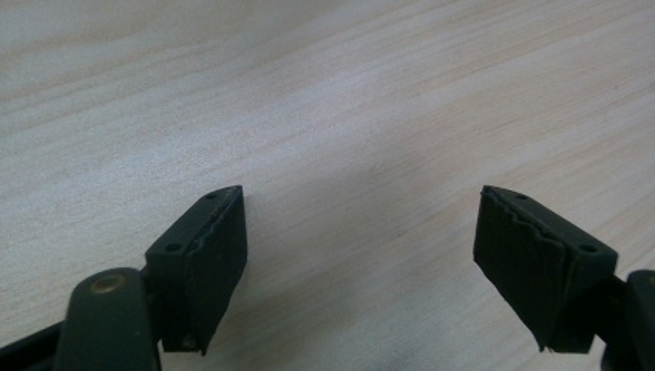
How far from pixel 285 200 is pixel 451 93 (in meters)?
0.081

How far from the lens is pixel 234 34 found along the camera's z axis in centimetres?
11.5

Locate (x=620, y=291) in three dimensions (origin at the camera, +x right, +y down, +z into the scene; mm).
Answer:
(56, 20, 64)

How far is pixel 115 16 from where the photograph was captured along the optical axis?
0.106 metres

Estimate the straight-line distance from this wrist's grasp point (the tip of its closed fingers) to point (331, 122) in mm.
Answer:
32

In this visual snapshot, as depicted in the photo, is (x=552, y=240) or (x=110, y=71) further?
(x=110, y=71)

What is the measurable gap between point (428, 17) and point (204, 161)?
0.106 m

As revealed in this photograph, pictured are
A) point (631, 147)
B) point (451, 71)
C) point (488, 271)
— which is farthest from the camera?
point (631, 147)

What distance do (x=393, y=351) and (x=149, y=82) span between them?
4.70 inches

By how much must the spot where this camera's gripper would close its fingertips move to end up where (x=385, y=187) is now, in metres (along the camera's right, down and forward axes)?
(0.011, -0.007, 0.008)

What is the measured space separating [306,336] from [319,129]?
69 millimetres

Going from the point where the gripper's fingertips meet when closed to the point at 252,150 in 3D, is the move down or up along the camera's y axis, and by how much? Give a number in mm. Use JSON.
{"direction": "up", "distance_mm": 19}

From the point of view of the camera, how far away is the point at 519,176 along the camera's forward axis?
13.8 cm

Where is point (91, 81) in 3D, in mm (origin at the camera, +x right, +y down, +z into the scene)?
(-72, -32, 102)

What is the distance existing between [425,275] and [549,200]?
0.067 metres

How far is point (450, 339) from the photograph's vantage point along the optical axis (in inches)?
4.70

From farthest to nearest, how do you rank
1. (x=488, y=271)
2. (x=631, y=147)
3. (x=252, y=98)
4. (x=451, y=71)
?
(x=631, y=147) → (x=451, y=71) → (x=252, y=98) → (x=488, y=271)

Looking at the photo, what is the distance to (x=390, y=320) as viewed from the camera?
0.115 m

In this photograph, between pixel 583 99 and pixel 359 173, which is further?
pixel 583 99

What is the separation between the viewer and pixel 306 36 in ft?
0.401

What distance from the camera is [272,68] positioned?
117 millimetres

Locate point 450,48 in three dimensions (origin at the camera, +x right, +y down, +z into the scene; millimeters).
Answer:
(51, -57, 138)

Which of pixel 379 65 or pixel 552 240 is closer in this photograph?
pixel 552 240

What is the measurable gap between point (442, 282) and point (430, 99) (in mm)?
70

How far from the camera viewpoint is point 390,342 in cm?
11.4

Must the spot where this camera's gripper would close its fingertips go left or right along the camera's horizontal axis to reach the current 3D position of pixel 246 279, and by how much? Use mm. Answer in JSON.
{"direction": "left", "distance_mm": 35}

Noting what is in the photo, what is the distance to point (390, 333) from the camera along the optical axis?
11.4cm
